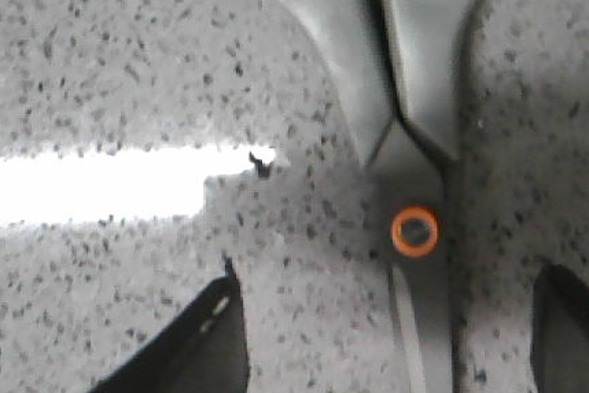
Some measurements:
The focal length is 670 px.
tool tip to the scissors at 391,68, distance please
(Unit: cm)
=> 5.7cm
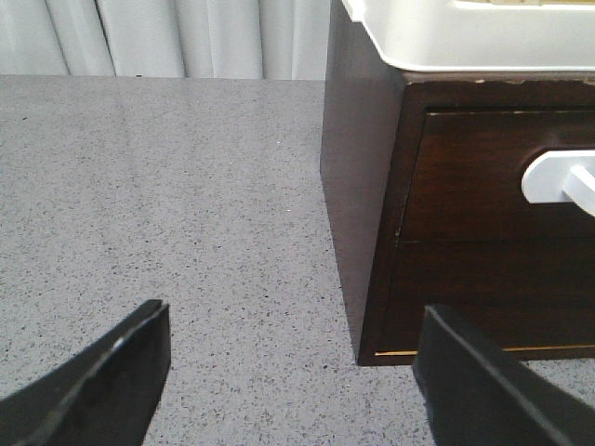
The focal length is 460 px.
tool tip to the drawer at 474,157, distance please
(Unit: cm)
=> 14.4cm
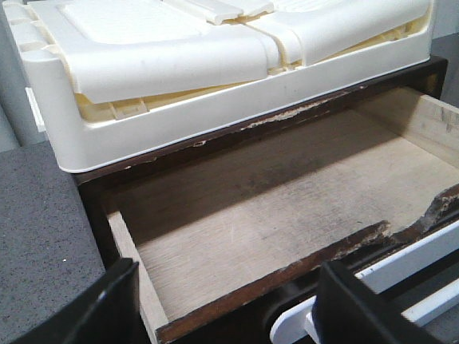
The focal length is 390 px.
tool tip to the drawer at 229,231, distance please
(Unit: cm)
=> 20.2cm
